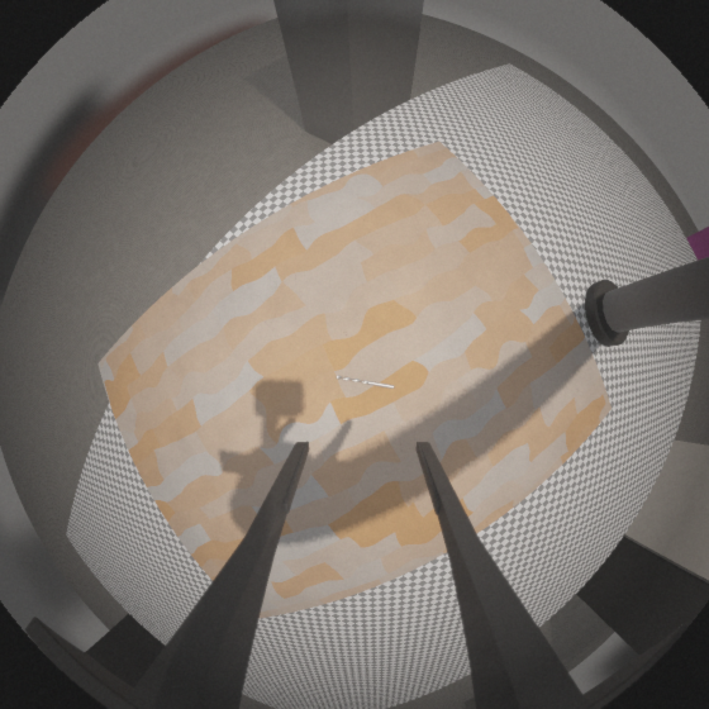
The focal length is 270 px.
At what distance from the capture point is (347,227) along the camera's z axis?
270mm

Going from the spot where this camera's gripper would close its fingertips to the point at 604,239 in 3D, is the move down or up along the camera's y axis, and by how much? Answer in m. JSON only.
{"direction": "up", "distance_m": 0.219}

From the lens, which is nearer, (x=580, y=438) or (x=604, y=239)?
(x=580, y=438)

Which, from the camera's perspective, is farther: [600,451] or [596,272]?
[596,272]

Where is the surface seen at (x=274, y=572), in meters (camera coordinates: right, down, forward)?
(-0.098, 0.265, 0.240)

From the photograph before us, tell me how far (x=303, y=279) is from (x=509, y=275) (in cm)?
22.9

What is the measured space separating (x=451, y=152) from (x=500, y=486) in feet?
1.391

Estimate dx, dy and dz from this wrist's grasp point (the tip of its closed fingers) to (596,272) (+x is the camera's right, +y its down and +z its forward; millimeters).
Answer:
(340, -156, 146)

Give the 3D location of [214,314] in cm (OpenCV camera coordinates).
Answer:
(-15.5, -4.4, 26.7)

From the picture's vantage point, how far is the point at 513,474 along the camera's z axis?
24.2cm

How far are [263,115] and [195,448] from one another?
2.042 metres

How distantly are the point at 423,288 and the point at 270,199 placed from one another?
0.211 meters

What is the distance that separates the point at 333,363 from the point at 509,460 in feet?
0.714

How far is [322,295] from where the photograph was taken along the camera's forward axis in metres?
0.264

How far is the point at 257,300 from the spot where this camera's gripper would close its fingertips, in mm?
211

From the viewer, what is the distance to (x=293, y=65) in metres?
0.703

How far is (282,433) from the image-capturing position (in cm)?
25.4

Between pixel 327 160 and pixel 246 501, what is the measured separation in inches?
16.62

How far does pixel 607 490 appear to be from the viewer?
23.0 cm

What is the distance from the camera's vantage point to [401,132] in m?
0.283

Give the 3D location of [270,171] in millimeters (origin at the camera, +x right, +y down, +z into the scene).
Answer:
(-462, -1004, 1185)

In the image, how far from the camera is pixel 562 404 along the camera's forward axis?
245 mm

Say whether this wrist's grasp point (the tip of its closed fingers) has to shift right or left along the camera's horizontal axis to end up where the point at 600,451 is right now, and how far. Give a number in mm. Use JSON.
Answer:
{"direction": "right", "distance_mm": 330}

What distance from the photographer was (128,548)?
0.245 metres
